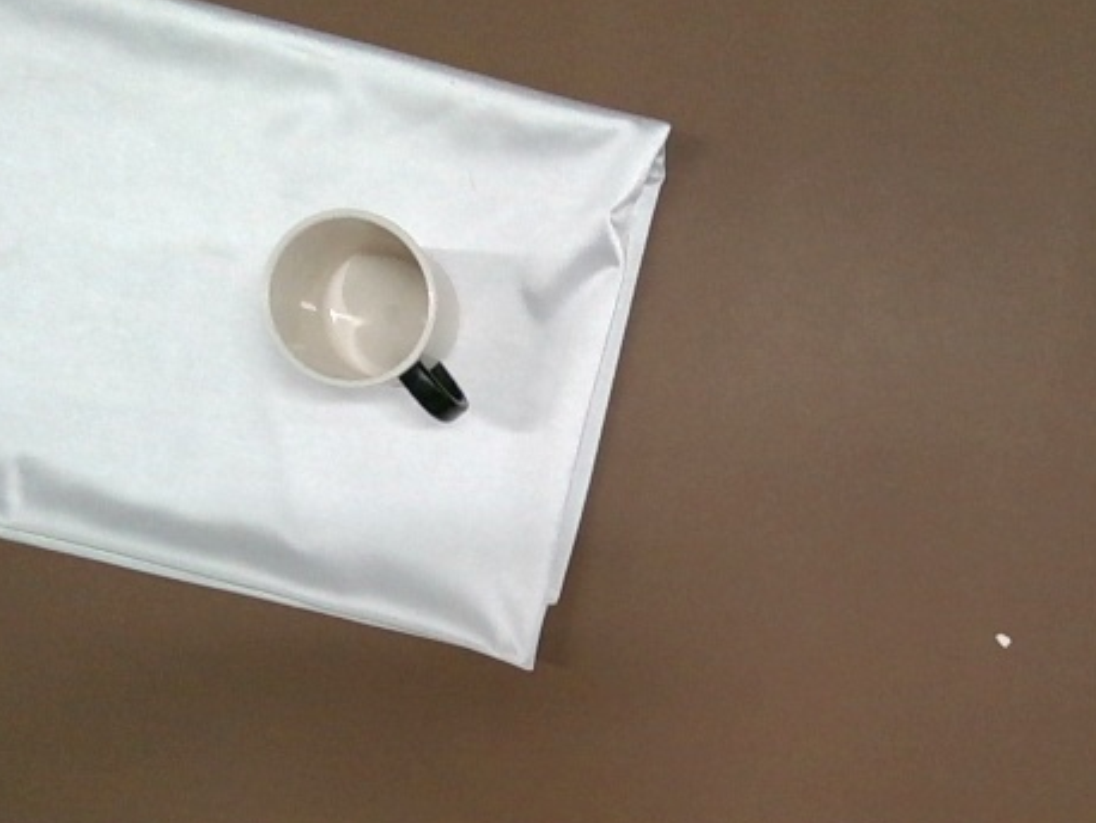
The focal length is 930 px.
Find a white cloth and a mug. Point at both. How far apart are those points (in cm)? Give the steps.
White cloth: pixel (118, 142), depth ≈ 56.0 cm
Mug: pixel (362, 307), depth ≈ 57.5 cm
Gap across the image ≈ 17.6 cm
Depth gap = 57.5 - 56.0 = 1.5 cm
Straight-line distance = √(gap across the image² + depth gap²) = √(17.6² + 1.5²) = 17.7 cm
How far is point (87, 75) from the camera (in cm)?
55.5
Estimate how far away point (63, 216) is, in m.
0.563
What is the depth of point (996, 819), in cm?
62.1
